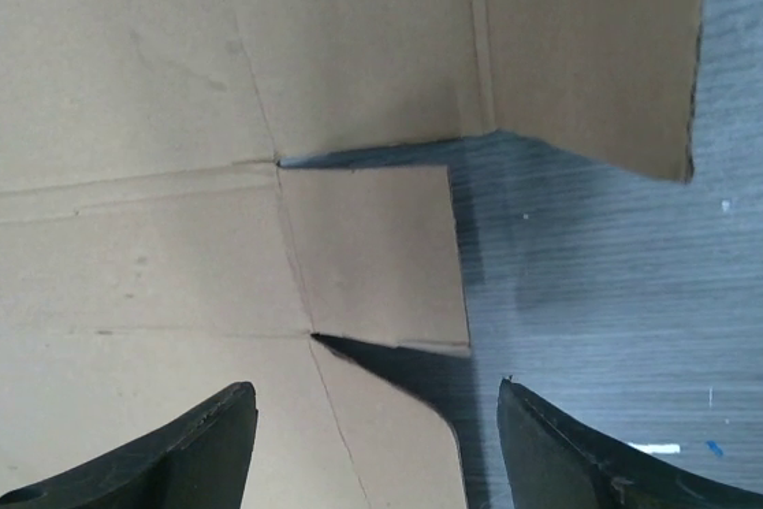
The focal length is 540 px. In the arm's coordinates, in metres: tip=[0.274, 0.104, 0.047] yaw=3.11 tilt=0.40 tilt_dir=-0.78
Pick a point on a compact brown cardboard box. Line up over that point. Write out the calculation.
Compact brown cardboard box: at (142, 266)
Spot straight below the gripper: (405, 321)
Offset right in the image: about -0.101 m
Offset up in the image: about 0.006 m
Image right, in the arm's axes = (cos(yaw), sin(yaw)) = (cos(3.11), sin(3.11)) = (-1.000, 0.032)
Image up, in the arm's axes = (-sin(yaw), cos(yaw)) = (-0.032, -1.000)
Move = offset right * image right + offset up * image up = -0.101 * (-1.000, 0.032) + 0.006 * (-0.032, -1.000) = (0.101, -0.009) m
New position = tip + move = (0.274, 0.104) + (0.101, -0.009) = (0.375, 0.095) m
Length of the move = sqrt(0.101^2 + (-0.009)^2) = 0.101 m
Lined up before moving (within 0.02 m)? 0.101 >= 0.02, so no
